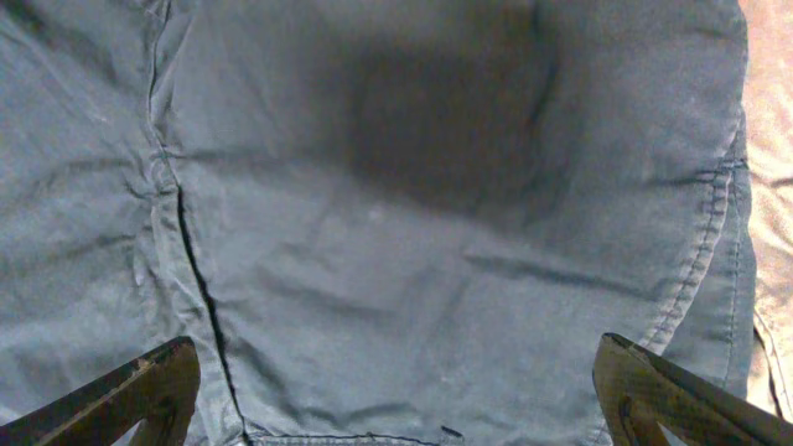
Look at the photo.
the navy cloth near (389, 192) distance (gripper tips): 12.3 centimeters
